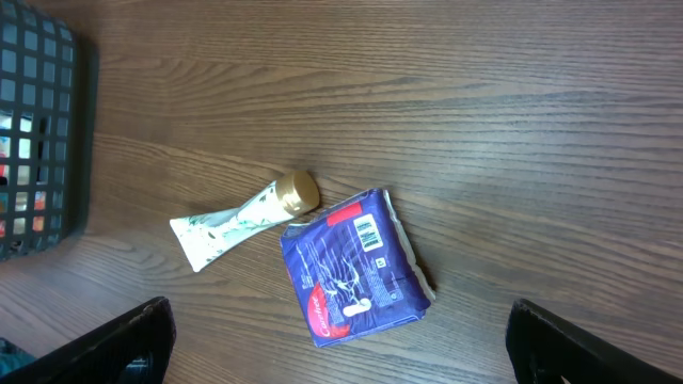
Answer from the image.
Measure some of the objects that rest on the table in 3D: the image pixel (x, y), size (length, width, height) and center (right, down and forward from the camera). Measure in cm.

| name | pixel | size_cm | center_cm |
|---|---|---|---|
| white tube with gold cap | [203, 238] | [20.7, 6.8, 5.3] | [-11.6, 3.8, 41.7] |

